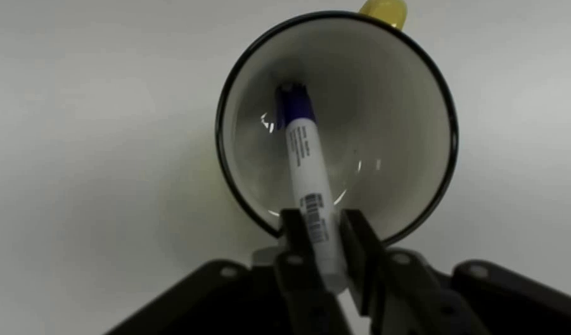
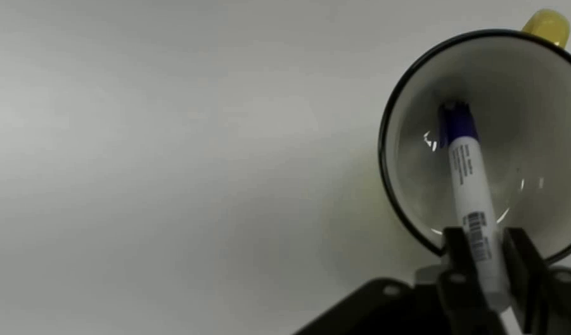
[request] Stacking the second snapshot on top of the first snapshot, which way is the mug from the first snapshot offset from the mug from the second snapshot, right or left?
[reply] Left.
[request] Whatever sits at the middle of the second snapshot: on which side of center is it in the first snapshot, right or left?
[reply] Left.
